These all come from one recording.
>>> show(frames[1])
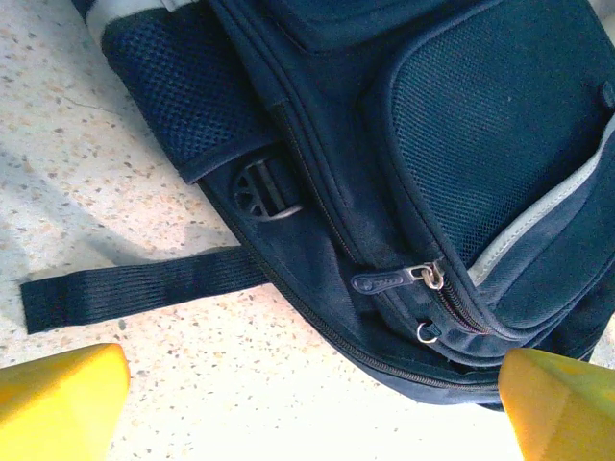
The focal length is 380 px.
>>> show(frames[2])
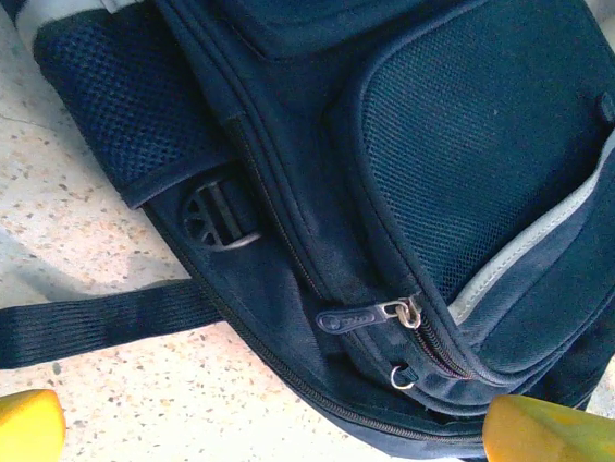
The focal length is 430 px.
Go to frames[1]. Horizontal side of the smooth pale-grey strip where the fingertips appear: left
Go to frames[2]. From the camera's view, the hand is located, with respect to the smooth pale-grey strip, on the left.
